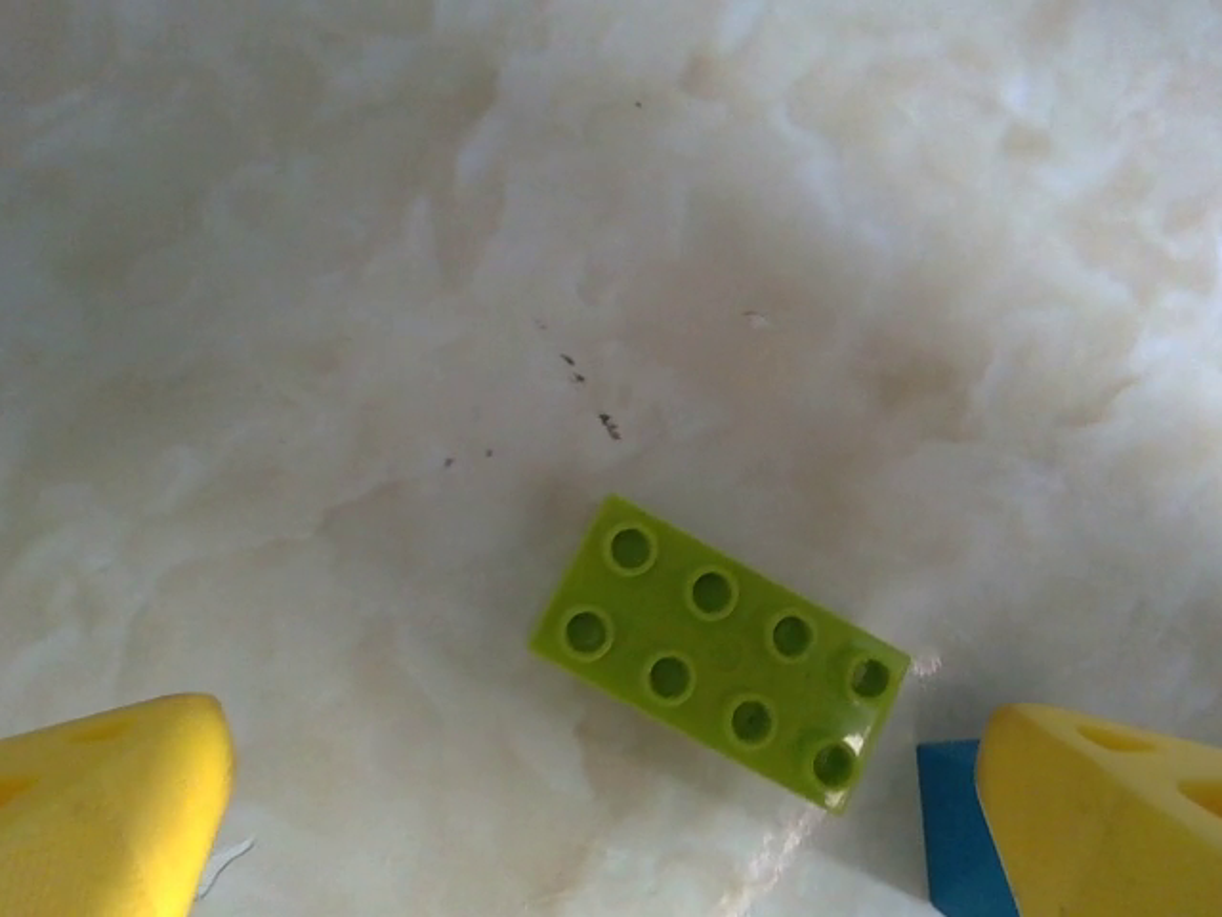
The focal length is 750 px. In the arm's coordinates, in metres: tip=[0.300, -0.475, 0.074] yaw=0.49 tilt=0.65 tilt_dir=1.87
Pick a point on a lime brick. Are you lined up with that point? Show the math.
Lime brick: at (659, 619)
Where the gripper would land, going straight down: (564, 688)
Offset right in the image: about 0.014 m
Offset up in the image: about 0.014 m
Image right, in the arm's axes = (cos(yaw), sin(yaw)) = (cos(0.49), sin(0.49)) = (0.882, 0.471)
Image up, in the arm's axes = (-sin(yaw), cos(yaw)) = (-0.471, 0.882)
Move = offset right * image right + offset up * image up = 0.014 * (0.882, 0.471) + 0.014 * (-0.471, 0.882) = (0.006, 0.019) m
Target = tip + move = (0.300, -0.475) + (0.006, 0.019) = (0.306, -0.456) m
Distance to move = sqrt(0.006^2 + 0.019^2) = 0.01992 m
Lined up (within 0.02 m)? 0.01992 < 0.02, so yes
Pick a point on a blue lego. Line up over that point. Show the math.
Blue lego: at (969, 887)
Where the gripper would land, going straight down: (564, 688)
Offset right in the image: about 0.073 m
Offset up in the image: about -0.035 m
Image right, in the arm's axes = (cos(yaw), sin(yaw)) = (cos(0.49), sin(0.49)) = (0.882, 0.471)
Image up, in the arm's axes = (-sin(yaw), cos(yaw)) = (-0.471, 0.882)
Move = offset right * image right + offset up * image up = 0.073 * (0.882, 0.471) + (-0.035) * (-0.471, 0.882) = (0.081, 0.004) m
Target = tip + move = (0.300, -0.475) + (0.081, 0.004) = (0.381, -0.471) m
Distance to move = sqrt(0.081^2 + 0.004^2) = 0.081 m
Lined up before the move (within 0.02 m)? 0.081 >= 0.02, so no
